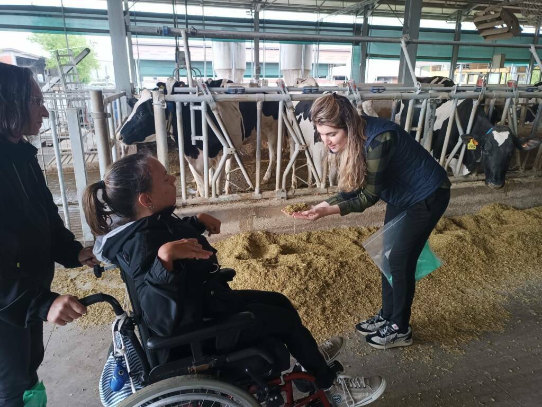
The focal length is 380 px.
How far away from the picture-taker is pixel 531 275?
3.08 metres

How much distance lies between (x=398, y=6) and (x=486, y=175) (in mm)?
12399

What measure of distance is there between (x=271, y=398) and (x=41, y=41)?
23.6 metres

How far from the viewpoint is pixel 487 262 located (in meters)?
3.24

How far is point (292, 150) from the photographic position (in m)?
4.62

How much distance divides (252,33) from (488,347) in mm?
2900

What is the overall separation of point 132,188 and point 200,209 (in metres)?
2.20

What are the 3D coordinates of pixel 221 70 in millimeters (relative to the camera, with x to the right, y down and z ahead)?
(-1557, -4189, 11891)

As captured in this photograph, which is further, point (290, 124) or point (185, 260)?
point (290, 124)

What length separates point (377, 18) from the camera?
575 inches

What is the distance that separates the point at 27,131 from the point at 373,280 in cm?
248

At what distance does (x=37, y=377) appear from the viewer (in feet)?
4.47

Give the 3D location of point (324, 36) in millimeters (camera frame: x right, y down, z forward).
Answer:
(458, -1420, 3223)

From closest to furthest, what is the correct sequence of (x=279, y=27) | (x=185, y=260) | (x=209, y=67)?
(x=185, y=260), (x=279, y=27), (x=209, y=67)

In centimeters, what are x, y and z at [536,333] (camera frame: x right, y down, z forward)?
(169, 82, 240)

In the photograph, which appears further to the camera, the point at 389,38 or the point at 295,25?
the point at 295,25

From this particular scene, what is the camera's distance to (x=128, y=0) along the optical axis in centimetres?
988

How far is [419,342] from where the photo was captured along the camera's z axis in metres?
2.29

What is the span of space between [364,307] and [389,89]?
8.55ft

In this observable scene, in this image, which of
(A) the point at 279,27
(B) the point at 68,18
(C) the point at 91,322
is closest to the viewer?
(C) the point at 91,322

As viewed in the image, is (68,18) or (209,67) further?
(209,67)

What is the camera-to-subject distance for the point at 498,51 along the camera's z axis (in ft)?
53.2

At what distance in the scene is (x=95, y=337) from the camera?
2.32 metres
